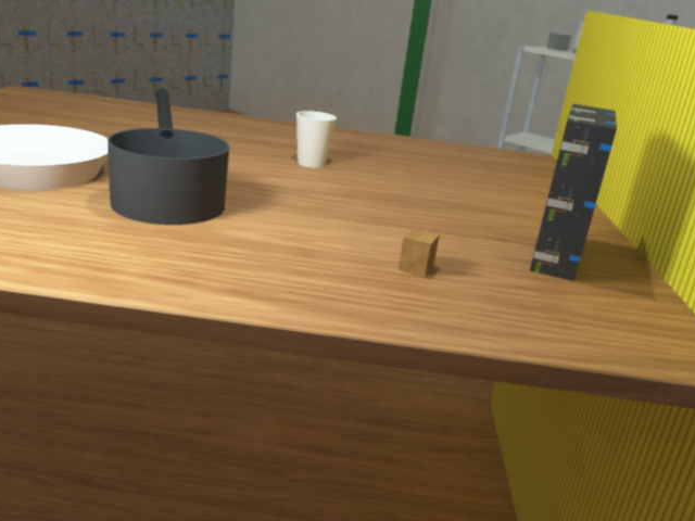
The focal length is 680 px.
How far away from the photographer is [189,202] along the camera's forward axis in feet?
3.05

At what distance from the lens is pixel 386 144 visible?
5.021ft

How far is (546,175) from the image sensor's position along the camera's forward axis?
1.45m

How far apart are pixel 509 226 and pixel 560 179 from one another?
0.749ft

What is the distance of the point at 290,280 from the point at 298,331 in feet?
0.39

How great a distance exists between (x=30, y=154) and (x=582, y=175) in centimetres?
87.7

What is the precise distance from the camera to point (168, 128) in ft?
3.41

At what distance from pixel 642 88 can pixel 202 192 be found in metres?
0.75

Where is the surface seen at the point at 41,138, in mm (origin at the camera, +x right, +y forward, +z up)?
(-525, 1156, 210)

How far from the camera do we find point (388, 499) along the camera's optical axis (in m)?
1.52

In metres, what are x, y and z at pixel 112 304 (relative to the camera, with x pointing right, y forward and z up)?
(-0.248, 0.711, -0.046)

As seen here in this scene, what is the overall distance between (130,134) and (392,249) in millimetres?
427

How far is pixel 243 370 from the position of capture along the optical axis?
6.304 feet

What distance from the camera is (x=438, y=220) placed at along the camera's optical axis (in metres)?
1.09

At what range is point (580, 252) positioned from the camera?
906mm

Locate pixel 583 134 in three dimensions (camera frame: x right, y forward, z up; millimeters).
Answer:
(295, 855, 158)

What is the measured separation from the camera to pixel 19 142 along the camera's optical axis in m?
1.14

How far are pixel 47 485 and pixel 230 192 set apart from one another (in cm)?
81.2
